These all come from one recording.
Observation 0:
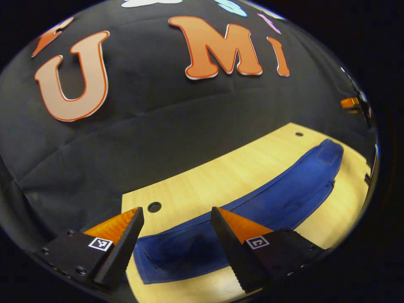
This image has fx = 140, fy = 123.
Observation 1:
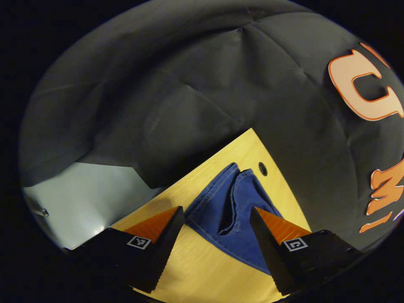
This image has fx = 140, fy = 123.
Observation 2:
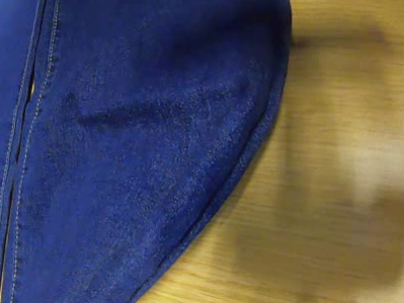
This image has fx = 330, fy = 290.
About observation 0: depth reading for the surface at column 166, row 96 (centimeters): 29.2
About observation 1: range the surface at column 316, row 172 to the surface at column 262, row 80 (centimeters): 14.5
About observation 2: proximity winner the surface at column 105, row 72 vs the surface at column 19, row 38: surface at column 105, row 72
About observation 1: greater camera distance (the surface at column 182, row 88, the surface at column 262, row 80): surface at column 182, row 88
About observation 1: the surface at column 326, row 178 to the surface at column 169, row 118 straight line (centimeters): 22.9
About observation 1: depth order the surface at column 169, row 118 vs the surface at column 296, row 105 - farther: surface at column 169, row 118
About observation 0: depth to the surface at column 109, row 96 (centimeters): 23.3
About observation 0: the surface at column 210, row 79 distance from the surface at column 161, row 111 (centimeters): 16.1
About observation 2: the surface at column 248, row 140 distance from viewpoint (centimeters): 15.0
